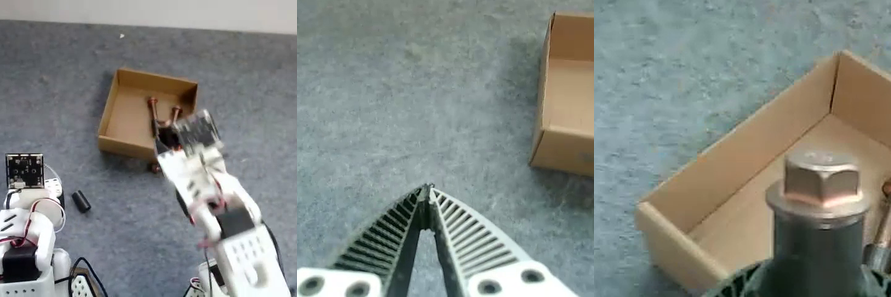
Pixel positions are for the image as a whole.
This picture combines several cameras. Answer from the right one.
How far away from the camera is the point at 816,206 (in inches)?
3.77

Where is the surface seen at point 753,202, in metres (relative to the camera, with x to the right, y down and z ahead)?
(0.006, 0.030, 0.306)

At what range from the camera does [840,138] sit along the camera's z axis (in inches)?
13.10

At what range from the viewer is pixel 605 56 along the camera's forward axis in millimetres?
390

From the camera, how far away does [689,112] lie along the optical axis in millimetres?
356

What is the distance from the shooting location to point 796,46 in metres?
0.396

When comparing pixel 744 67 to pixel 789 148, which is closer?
pixel 789 148

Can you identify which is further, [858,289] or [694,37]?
[694,37]

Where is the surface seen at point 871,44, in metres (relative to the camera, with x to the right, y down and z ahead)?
(0.094, -0.077, 0.396)

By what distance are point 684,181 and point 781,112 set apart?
2.74 inches

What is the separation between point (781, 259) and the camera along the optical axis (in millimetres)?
104

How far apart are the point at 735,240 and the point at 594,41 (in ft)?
0.613

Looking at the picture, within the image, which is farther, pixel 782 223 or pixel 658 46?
pixel 658 46

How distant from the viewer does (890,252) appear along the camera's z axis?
266mm

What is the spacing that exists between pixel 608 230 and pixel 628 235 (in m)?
0.011

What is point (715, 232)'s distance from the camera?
11.59 inches

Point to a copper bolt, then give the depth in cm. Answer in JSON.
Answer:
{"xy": [814, 186], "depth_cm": 9.5}

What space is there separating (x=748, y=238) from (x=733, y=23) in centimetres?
18.4
